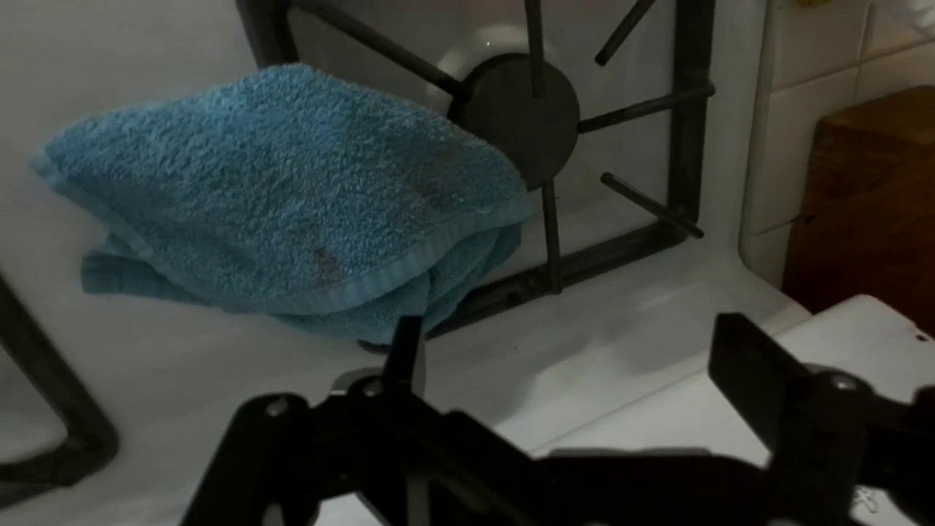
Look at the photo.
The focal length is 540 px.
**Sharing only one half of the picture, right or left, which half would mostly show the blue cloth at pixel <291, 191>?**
left

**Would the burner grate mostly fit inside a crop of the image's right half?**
yes

